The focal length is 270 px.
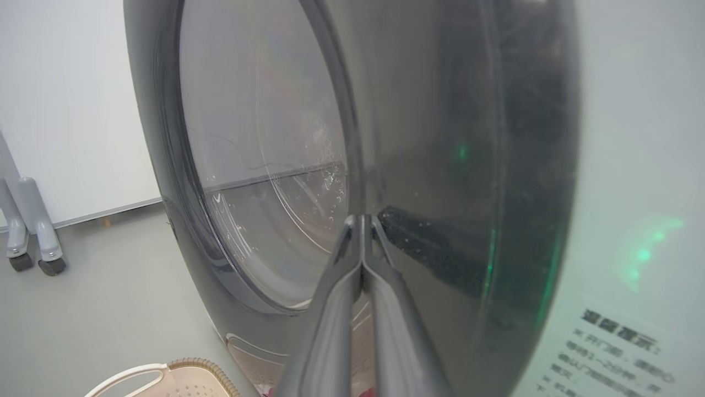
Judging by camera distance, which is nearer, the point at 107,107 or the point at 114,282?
the point at 114,282

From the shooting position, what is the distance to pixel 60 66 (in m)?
0.724

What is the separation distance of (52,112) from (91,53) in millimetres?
206

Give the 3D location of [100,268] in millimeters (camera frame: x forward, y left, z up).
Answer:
(747, 708, -206)

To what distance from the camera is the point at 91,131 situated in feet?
2.722

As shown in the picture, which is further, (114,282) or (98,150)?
(98,150)

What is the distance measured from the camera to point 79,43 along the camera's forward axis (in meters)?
0.730

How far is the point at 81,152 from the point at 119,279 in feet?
1.468

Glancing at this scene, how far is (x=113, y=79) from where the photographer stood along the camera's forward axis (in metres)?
0.815

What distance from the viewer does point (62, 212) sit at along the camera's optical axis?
0.859 meters

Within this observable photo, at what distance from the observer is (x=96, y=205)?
3.038 feet

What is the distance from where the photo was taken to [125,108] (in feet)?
2.853

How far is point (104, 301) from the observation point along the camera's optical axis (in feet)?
2.103

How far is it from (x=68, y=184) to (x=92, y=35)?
472mm

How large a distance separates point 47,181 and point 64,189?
0.166 feet

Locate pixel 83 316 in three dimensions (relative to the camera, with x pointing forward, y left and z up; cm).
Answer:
(59.9, 61.4, -27.9)

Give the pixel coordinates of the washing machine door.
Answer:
(441, 165)
